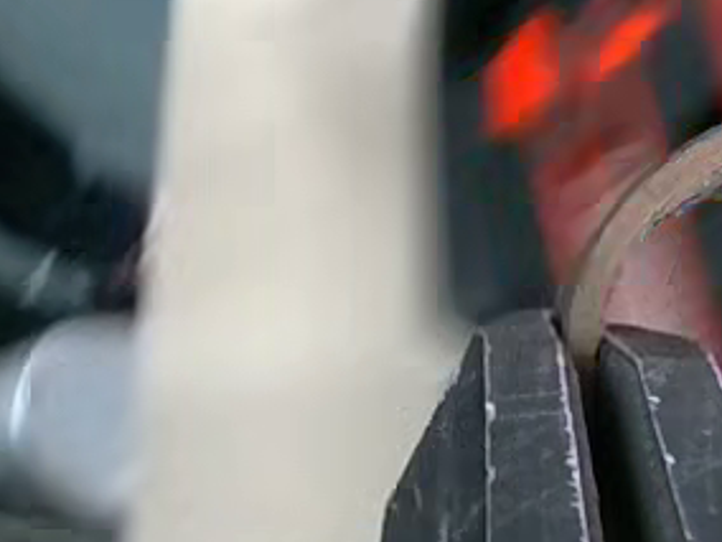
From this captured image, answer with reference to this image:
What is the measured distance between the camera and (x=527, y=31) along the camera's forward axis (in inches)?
8.95

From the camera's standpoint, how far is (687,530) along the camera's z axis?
60mm

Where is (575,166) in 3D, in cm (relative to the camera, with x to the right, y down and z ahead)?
(4.5, -2.2, 20.6)

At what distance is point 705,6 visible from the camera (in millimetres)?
212

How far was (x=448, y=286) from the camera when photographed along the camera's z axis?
0.198 metres

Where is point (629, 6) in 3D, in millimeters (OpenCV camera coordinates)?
(60, -60, 222)

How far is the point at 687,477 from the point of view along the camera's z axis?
0.065 meters

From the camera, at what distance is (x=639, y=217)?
0.094m

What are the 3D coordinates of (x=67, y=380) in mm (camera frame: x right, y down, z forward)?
(-130, 49, 472)

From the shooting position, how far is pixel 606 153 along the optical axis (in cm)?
20.5

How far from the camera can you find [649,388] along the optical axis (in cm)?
7.4

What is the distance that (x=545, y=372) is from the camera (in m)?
0.077
